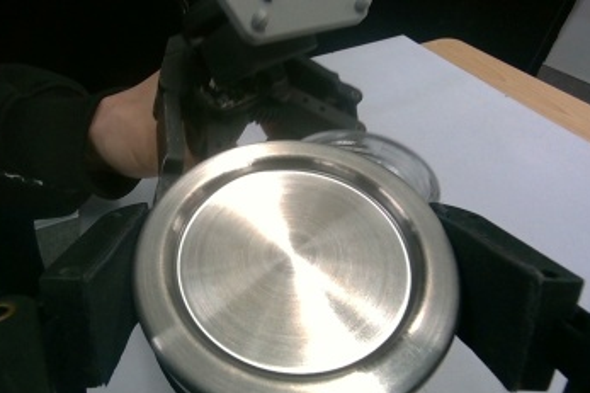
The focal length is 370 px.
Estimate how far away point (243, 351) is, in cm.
6.8
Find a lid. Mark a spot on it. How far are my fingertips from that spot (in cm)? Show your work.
Where the fingertips would meet: at (282, 225), depth: about 11.2 cm
Lid: at (296, 291), depth: about 7.5 cm
Ahead = object depth - fingertip depth = 7.5 - 11.2 = -3.7 cm
Right of the fingertips: about 0.0 cm
Down from the fingertips: about 1.1 cm
Distance = sqrt(ahead^2 + right^2 + down^2) = sqrt((-3.7)^2 + 0.0^2 + 1.1^2) = 3.9 cm
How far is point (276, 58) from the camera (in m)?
0.156
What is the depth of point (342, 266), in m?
0.077
